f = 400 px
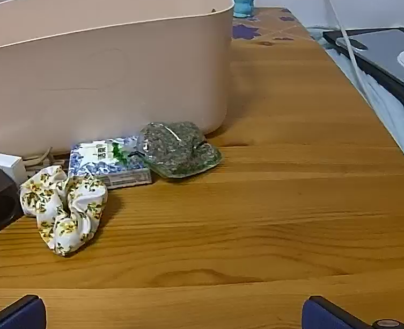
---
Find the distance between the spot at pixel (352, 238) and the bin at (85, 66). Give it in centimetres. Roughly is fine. 23 cm
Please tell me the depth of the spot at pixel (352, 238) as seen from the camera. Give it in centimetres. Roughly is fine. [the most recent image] 26 cm
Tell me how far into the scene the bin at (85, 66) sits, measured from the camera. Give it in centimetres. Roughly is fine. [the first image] 29 cm
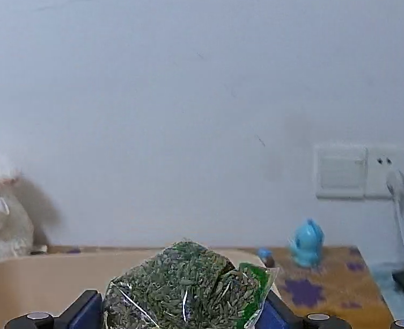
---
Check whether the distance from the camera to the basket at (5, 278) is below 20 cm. No
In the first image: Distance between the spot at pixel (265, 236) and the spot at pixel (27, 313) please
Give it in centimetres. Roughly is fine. 19 cm
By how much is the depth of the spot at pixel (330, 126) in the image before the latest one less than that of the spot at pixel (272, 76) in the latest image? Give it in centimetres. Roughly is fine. 24 cm
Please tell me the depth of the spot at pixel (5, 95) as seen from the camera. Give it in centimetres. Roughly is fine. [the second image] 67 cm
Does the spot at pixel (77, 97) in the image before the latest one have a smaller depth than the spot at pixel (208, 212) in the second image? Yes
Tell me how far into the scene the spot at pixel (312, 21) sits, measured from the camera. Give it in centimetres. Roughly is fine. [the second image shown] 59 cm
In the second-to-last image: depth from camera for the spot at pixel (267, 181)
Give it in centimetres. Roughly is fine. 31 cm
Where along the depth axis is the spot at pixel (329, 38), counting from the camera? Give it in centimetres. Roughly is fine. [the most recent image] 60 cm
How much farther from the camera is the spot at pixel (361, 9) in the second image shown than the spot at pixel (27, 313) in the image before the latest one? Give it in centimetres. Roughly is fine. 47 cm
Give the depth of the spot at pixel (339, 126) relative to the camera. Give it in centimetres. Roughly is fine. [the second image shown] 63 cm
